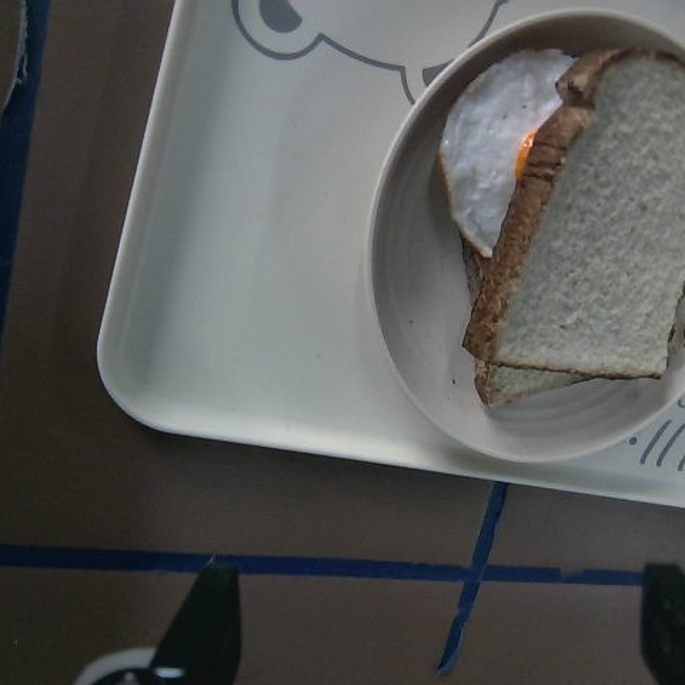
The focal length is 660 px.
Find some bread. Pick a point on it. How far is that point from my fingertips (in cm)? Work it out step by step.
Where the fingertips would meet: at (434, 581), depth: about 16.0 cm
Bread: at (610, 210), depth: about 26.1 cm
Forward = object depth - fingertip depth = 26.1 - 16.0 = 10.1 cm
Right of the fingertips: about 7.7 cm
Down from the fingertips: about -11.0 cm
Distance = sqrt(forward^2 + right^2 + down^2) = sqrt(10.1^2 + 7.7^2 + (-11.0)^2) = 16.8 cm
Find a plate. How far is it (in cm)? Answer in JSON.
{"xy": [415, 271], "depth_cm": 29.0}
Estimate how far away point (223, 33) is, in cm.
25.6
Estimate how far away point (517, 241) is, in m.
0.26
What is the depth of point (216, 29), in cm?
25.5
